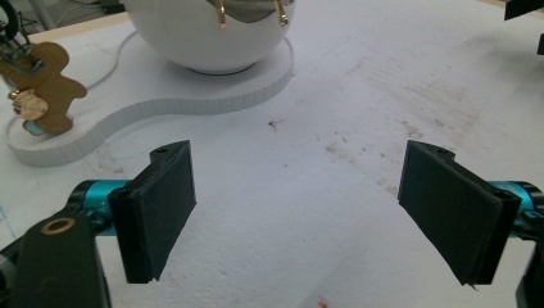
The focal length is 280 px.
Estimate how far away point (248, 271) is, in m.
0.14
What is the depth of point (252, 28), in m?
0.19
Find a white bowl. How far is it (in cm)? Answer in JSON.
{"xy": [176, 25], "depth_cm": 18.4}
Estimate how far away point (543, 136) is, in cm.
23.8
